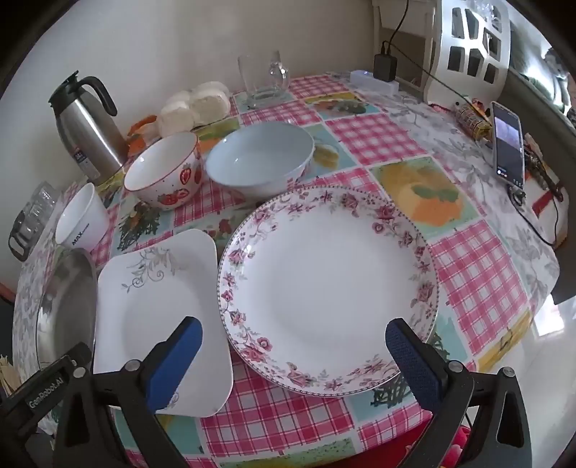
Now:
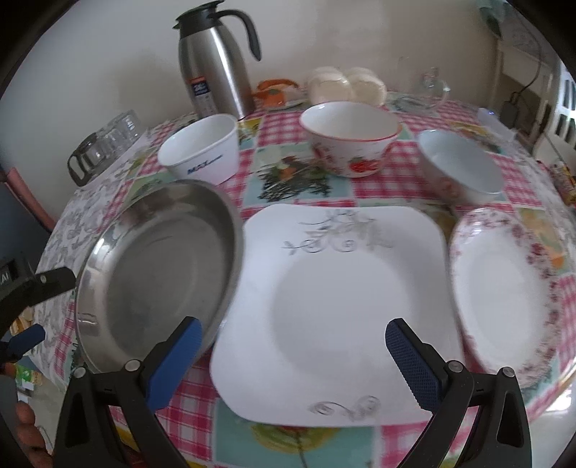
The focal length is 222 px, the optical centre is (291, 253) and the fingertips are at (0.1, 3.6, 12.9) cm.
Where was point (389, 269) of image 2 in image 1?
[186, 287]
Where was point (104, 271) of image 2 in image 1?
[48, 332]
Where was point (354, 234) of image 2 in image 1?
[161, 265]
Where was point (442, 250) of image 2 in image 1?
[216, 259]
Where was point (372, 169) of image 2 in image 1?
[182, 197]
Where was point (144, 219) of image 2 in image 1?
[61, 285]
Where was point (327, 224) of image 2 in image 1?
[142, 262]
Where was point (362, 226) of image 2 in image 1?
[163, 257]
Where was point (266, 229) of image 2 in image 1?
[110, 278]
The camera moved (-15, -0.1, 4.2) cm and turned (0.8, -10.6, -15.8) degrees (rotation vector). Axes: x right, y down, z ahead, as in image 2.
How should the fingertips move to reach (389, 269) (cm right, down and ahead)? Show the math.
Match in image 1: (186, 287)
Lens distortion: too large to triangulate
Depth by eye ≈ 17.0 cm
Right of the camera ≈ 8.0 cm
Down from the camera ≈ 1.3 cm
From the fingertips = (right, down, depth) - fingertips = (8.0, 1.3, 17.0) - (0.1, 3.6, 12.9) = (7.9, -2.3, 4.1) cm
Would closing now pinch that exact spot? no
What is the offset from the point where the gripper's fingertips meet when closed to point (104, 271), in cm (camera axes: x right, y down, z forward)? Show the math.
Match in image 1: (48, 332)
Lens distortion: too large to triangulate
Depth by eye ≈ 21.0 cm
Right of the camera ≈ -24.3 cm
Down from the camera ≈ 2.3 cm
From the fingertips = (right, down, depth) - fingertips = (-24.3, 2.3, 21.0) - (0.1, 3.6, 12.9) = (-24.4, -1.3, 8.1) cm
Would closing now pinch that exact spot? no
